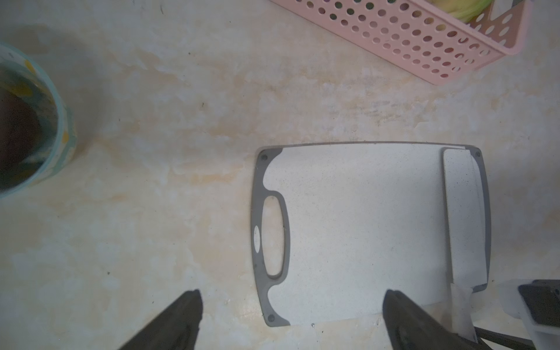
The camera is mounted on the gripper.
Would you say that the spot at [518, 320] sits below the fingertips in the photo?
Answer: yes
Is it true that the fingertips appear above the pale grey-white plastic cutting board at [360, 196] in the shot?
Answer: no
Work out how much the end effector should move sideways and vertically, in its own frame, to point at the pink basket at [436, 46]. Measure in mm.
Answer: right: 169mm, up: 114mm
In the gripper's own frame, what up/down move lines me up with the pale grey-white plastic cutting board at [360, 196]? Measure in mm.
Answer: down: 43mm
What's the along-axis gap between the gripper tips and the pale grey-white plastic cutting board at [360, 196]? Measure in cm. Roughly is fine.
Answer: 15cm
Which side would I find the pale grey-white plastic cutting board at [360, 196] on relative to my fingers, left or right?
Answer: right
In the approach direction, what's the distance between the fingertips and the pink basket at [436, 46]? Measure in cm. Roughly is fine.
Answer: 19cm
